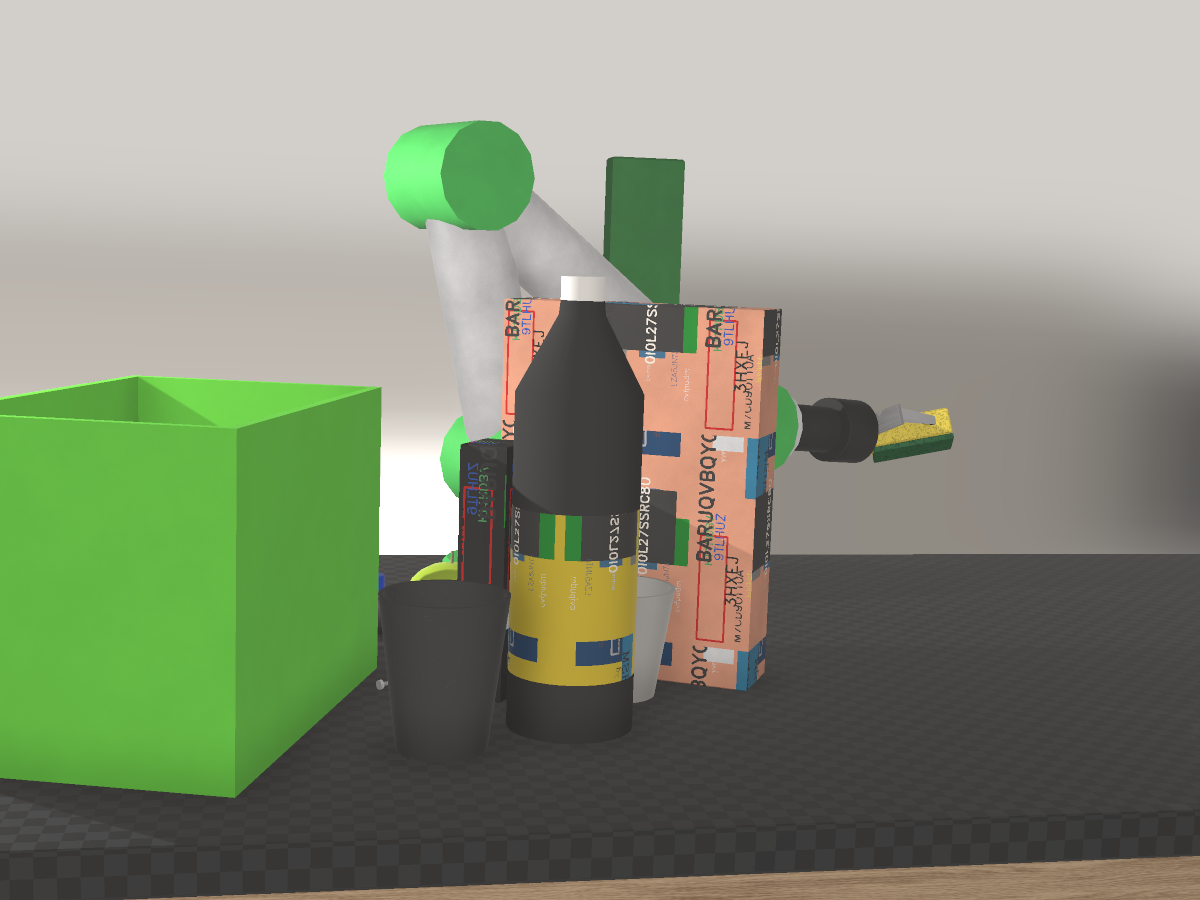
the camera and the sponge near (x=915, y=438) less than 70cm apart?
no
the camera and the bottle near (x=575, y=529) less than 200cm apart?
yes
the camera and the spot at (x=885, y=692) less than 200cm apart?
yes
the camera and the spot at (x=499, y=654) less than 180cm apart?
yes
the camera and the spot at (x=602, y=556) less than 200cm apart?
yes
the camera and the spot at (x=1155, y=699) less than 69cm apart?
no
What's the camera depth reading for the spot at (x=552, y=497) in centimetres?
102.7
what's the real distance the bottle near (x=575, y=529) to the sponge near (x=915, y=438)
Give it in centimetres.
83.3
